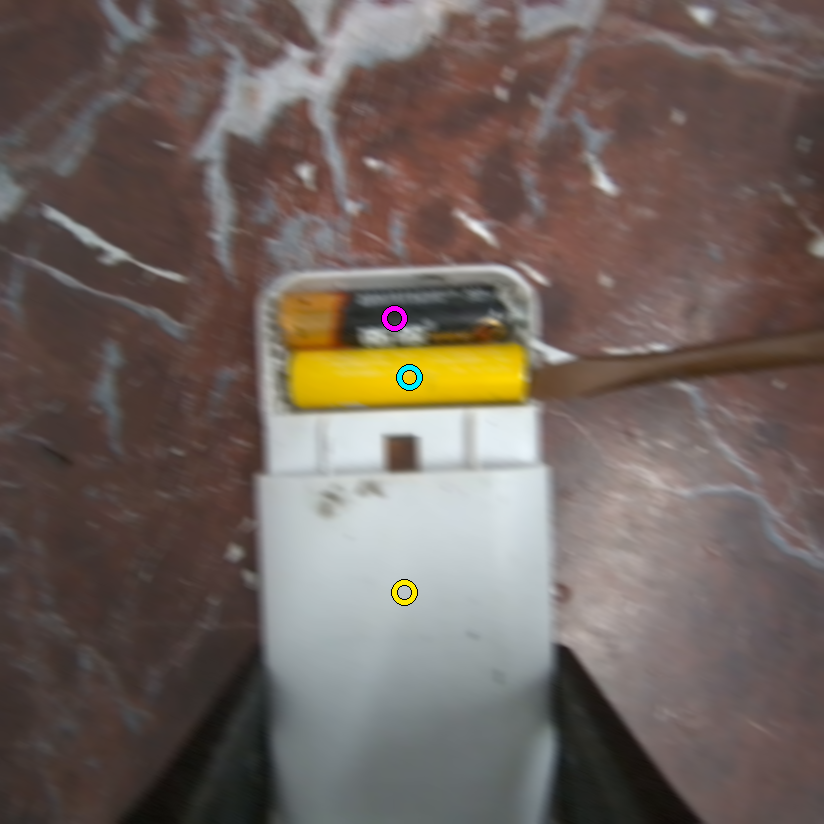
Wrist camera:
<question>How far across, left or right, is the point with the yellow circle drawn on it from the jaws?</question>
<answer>0.2 cm to the left.</answer>
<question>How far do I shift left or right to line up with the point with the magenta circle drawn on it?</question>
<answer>0.4 cm to the left.</answer>
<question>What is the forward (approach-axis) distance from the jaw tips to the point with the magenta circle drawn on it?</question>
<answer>About 2.2 cm.</answer>
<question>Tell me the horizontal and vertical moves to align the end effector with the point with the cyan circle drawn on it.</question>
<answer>0.1 cm to the left and 5.5 cm up.</answer>
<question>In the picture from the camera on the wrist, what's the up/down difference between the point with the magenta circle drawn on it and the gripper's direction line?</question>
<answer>6.4 cm up.</answer>
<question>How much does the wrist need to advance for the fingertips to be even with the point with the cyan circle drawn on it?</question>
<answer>About 1.6 cm.</answer>
